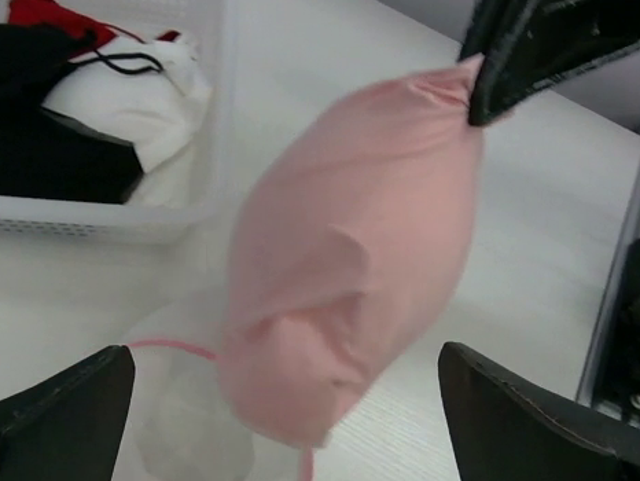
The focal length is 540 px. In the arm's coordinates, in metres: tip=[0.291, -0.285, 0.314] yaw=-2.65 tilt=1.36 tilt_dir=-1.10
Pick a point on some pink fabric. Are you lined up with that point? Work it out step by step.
Pink fabric: at (353, 232)
Spot straight below the gripper: (270, 401)
Error right in the picture ~ 0.021 m
Error up in the picture ~ 0.039 m
Picture right, in the arm's axes = (cos(yaw), sin(yaw)) = (cos(-2.65), sin(-2.65)) = (-0.882, -0.472)
Picture up, in the arm's axes = (-sin(yaw), cos(yaw)) = (0.472, -0.882)
Move = error right * picture right + error up * picture up = 0.021 * (-0.882, -0.472) + 0.039 * (0.472, -0.882) = (0.000, -0.044) m
Goal = tip + move = (0.291, -0.285) + (0.000, -0.044) = (0.291, -0.329) m
Distance to move = sqrt(0.000**2 + (-0.044)**2) = 0.044 m
Lined up (within 0.02 m)? 0.044 >= 0.02, so no
